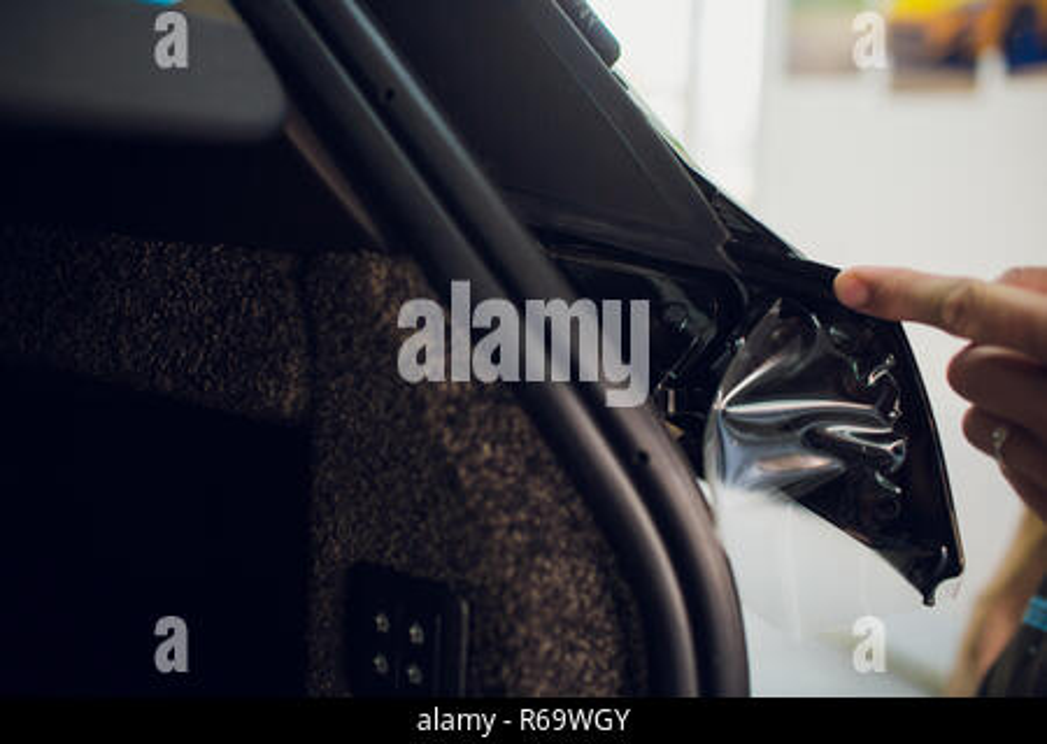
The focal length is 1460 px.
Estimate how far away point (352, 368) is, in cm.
89.7
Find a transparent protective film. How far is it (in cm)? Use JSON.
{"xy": [815, 475], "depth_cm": 96.5}
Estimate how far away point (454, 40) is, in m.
0.911
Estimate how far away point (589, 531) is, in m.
0.853
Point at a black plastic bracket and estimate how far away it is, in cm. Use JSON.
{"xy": [403, 635], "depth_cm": 88.3}
